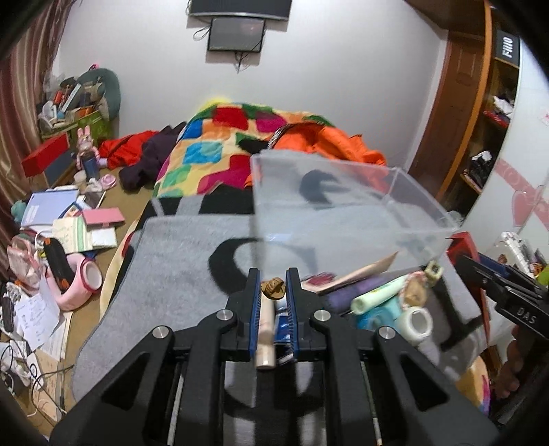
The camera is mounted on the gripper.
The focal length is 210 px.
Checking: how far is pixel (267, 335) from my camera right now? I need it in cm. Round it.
That's 15 centimetres.
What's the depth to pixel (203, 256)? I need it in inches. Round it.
Roughly 9 inches from the viewpoint.
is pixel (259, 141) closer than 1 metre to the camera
yes
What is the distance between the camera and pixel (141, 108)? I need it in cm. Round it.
Looks like 131 centimetres.
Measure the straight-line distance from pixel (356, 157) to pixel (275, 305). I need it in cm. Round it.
It's about 50 centimetres.
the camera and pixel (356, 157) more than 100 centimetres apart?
no
